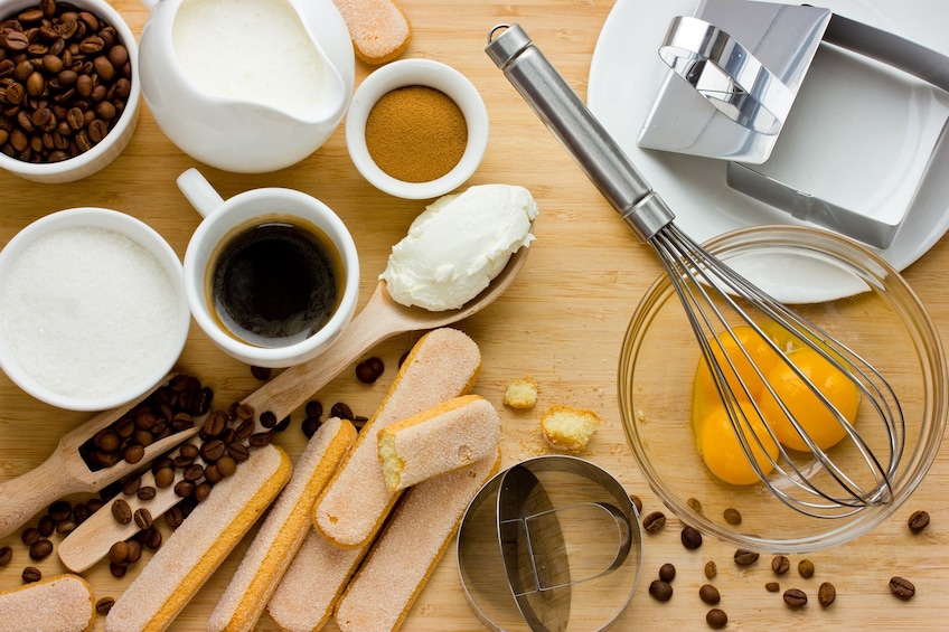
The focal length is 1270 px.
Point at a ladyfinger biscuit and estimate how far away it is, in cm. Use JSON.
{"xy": [403, 399], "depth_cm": 54.7}
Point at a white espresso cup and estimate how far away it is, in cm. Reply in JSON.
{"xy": [268, 272], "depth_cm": 54.7}
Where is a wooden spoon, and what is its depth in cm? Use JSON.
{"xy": [289, 398], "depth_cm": 55.2}
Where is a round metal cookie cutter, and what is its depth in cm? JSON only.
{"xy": [551, 548], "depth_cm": 54.9}
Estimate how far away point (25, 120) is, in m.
0.52
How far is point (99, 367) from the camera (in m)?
0.53
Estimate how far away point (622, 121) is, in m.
0.56
